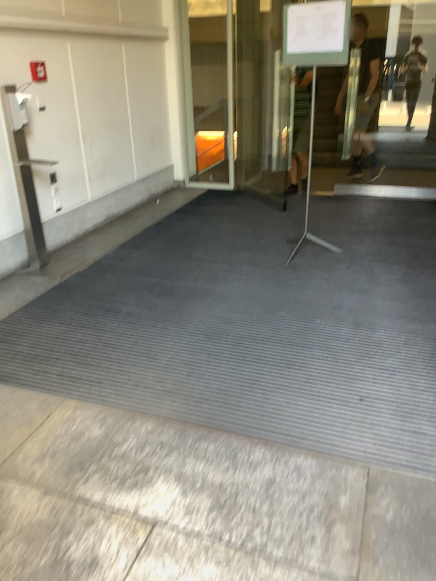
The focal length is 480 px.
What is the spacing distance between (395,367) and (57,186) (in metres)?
3.10

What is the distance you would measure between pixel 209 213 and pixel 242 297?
76.6 inches

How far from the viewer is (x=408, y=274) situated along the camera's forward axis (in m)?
3.46

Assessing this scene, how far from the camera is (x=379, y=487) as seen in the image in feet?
5.77

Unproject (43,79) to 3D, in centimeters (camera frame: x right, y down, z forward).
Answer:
(-137, -161, 379)

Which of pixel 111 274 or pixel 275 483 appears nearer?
pixel 275 483

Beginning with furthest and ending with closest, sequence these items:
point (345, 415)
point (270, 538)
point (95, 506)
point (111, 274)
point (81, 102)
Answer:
point (81, 102), point (111, 274), point (345, 415), point (95, 506), point (270, 538)

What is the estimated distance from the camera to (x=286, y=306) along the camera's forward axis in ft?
10.2

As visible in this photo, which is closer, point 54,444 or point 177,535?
point 177,535

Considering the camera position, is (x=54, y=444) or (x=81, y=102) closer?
(x=54, y=444)

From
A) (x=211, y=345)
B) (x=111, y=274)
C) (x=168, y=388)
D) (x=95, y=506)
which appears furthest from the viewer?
(x=111, y=274)

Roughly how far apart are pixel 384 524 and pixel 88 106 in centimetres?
408

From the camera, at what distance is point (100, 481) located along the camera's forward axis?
1.83 metres

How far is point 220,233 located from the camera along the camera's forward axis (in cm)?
441

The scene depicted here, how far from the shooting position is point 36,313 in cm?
311

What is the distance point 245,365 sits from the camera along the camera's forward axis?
252 cm

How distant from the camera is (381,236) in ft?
13.9

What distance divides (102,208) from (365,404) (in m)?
3.40

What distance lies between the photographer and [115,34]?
15.1 ft

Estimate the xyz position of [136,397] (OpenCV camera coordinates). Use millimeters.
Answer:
(-382, 535, 2279)

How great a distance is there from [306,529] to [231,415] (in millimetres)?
621

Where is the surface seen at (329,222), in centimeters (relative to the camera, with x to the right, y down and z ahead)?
(107, -59, 460)

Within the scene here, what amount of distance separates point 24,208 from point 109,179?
134 cm
